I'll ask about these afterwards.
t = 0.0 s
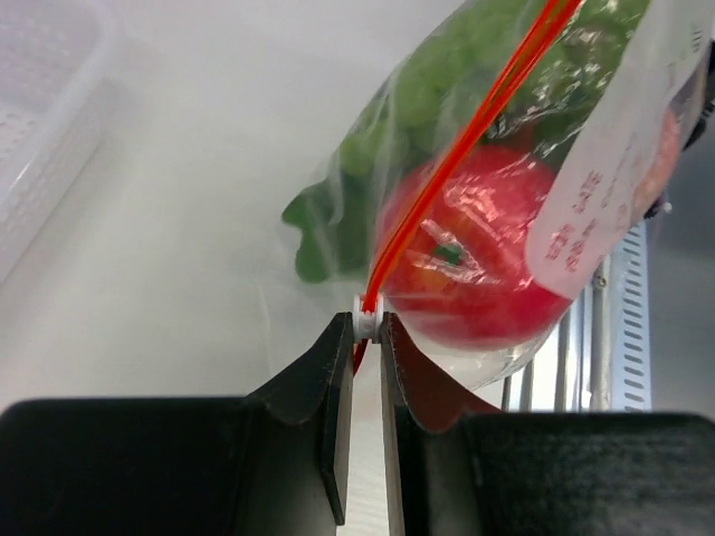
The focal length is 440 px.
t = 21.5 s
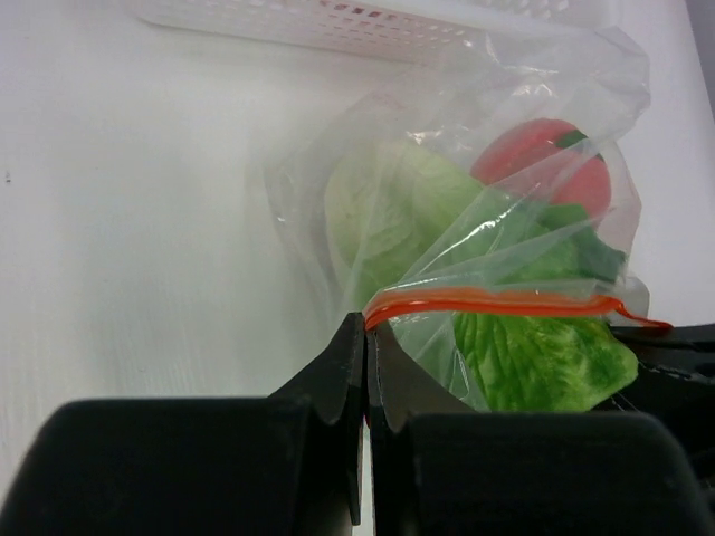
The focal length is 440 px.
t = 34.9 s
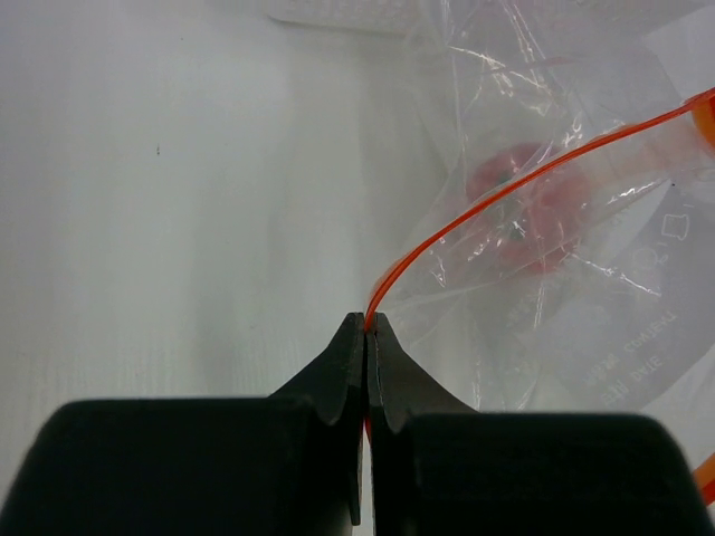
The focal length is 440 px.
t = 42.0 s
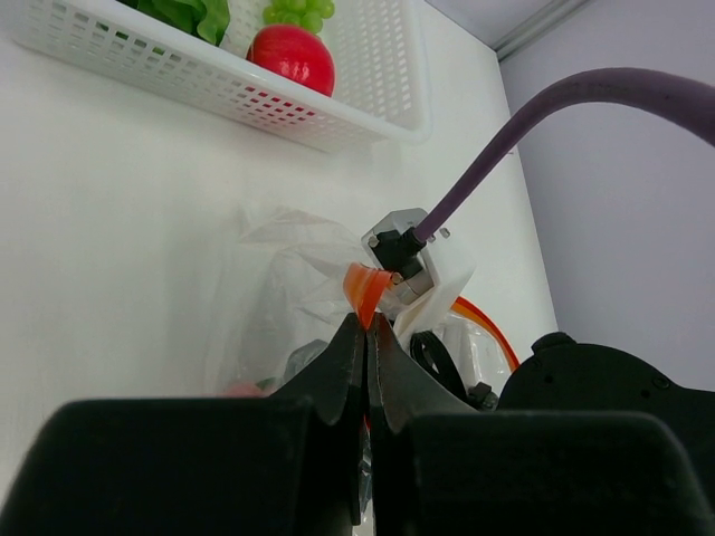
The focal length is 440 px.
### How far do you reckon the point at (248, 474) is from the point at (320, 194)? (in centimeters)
approximately 40.7 centimetres

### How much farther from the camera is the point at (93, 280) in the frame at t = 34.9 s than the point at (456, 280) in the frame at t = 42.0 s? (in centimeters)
3.3 centimetres

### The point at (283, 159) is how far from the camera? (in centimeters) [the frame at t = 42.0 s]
approximately 40.8 centimetres

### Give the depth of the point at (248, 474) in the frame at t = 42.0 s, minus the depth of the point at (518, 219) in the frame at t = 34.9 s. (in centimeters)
-28.8 centimetres

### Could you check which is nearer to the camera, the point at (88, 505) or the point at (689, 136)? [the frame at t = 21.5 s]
the point at (88, 505)

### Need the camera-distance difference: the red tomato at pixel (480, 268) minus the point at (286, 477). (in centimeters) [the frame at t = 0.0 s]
approximately 8.1 centimetres

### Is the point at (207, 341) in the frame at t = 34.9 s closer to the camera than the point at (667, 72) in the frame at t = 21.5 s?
yep

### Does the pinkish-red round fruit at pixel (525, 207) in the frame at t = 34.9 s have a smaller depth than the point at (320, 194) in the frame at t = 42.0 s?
yep

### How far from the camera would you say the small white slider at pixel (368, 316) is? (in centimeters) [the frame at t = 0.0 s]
approximately 13.2 centimetres

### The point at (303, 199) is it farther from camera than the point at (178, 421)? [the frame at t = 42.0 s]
yep

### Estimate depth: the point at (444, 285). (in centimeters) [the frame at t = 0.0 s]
approximately 13.8 centimetres

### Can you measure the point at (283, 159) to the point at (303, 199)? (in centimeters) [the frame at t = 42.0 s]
approximately 4.2 centimetres

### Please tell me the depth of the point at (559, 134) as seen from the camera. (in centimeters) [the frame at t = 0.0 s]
approximately 13.4 centimetres

